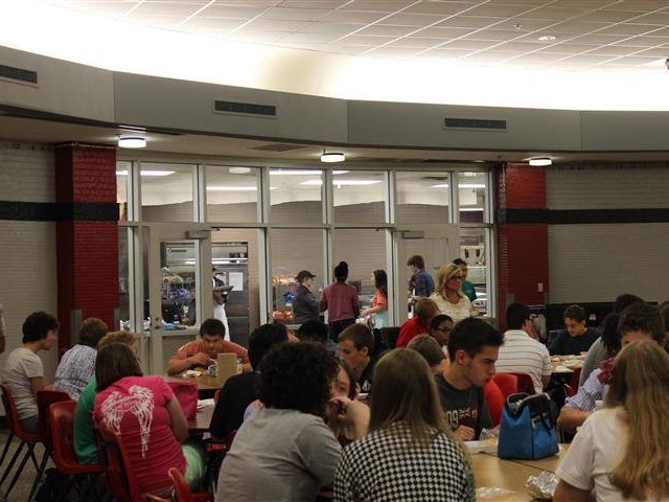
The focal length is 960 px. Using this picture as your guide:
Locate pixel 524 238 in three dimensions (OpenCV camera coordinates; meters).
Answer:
(2.81, -0.18, 14.24)

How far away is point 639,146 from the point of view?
13128mm

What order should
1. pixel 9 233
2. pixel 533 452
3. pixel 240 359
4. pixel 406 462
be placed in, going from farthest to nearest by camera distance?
pixel 9 233, pixel 240 359, pixel 533 452, pixel 406 462

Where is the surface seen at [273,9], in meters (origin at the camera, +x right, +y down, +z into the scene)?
(-0.56, -2.22, 8.87)

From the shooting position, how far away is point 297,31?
9.81m

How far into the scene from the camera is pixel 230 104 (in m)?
10.4

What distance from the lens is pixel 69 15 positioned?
9021mm

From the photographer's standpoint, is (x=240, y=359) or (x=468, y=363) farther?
(x=240, y=359)

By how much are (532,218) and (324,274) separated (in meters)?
3.33

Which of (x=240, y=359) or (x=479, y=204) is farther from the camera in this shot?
(x=479, y=204)

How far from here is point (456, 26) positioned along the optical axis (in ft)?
32.0

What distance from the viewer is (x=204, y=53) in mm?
10392

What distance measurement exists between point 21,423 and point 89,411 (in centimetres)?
172

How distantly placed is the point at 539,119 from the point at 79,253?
6123mm

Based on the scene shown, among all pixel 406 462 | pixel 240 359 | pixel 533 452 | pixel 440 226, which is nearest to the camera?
pixel 406 462

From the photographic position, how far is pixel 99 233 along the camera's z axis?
11.0 m

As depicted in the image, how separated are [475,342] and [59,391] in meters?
3.15

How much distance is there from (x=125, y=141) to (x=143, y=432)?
6.04 metres

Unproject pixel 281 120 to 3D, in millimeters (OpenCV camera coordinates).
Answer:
(-593, -1461, 10794)

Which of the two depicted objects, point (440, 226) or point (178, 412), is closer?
point (178, 412)

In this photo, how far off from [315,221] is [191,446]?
25.6ft

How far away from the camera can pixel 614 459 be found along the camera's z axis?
288cm

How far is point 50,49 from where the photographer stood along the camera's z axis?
907cm
